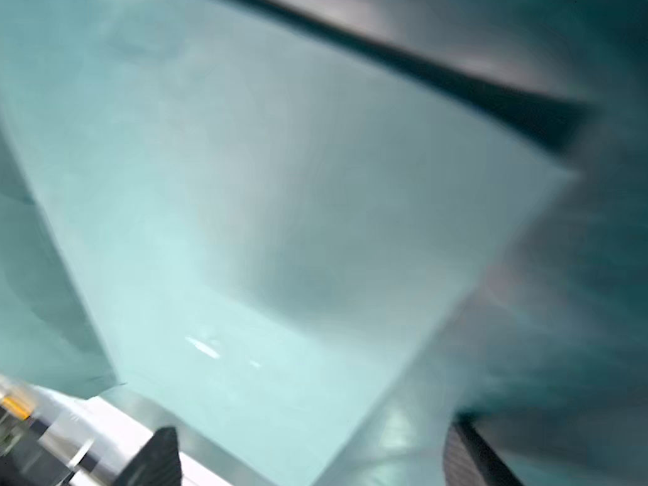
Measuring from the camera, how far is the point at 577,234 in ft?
0.17

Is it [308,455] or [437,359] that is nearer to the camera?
[437,359]

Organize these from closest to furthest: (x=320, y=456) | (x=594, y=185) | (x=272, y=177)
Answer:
(x=594, y=185) < (x=272, y=177) < (x=320, y=456)

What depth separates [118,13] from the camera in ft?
0.19

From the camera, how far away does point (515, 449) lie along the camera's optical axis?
9.3 centimetres

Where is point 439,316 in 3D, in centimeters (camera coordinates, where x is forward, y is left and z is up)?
(7.5, -2.0, -1.1)

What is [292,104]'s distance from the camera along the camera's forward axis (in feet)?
0.19

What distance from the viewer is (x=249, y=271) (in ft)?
0.30

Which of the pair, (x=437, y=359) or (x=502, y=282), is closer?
(x=502, y=282)

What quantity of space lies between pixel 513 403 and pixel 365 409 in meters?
0.04

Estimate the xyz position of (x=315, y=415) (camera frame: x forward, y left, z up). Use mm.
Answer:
(130, 3, -47)

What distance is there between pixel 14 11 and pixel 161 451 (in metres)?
0.08

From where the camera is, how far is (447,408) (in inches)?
3.73

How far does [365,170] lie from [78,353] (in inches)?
6.94

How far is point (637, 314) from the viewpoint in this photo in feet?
0.19

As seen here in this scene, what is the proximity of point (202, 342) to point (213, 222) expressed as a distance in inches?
2.20

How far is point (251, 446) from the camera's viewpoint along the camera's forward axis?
186 mm

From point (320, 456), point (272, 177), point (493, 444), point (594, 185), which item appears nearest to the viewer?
point (594, 185)

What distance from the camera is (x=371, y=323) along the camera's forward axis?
85 mm

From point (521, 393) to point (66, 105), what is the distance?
0.323ft

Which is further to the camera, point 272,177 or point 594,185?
point 272,177

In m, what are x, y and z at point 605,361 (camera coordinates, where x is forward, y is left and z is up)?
(0.065, -0.041, -0.016)

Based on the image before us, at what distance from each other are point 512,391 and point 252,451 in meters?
0.14
